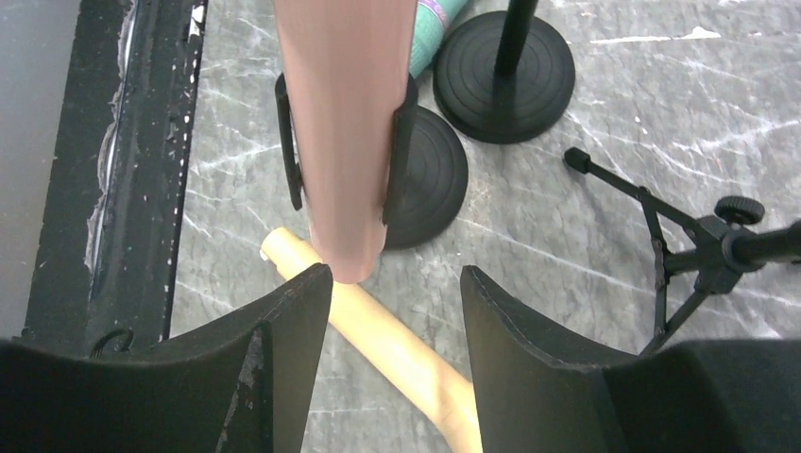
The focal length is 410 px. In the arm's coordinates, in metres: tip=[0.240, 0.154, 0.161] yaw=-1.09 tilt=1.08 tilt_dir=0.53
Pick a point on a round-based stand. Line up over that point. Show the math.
Round-based stand: at (434, 191)
Spot straight below the gripper: (418, 293)
Error right in the image ≈ 0.012 m
Error up in the image ≈ 0.074 m
Image right, in the arm's axes = (cos(yaw), sin(yaw)) = (cos(-1.09), sin(-1.09)) = (0.462, -0.887)
Image up, in the arm's axes = (-sin(yaw), cos(yaw)) = (0.887, 0.462)
Move = error right * image right + error up * image up = 0.012 * (0.462, -0.887) + 0.074 * (0.887, 0.462) = (0.071, 0.024) m
New position = tip + move = (0.240, 0.154) + (0.071, 0.024) = (0.311, 0.178) m
Length of the move = sqrt(0.071^2 + 0.024^2) = 0.075 m
Lined up to begin with (within 0.02 m)? 0.075 >= 0.02, so no
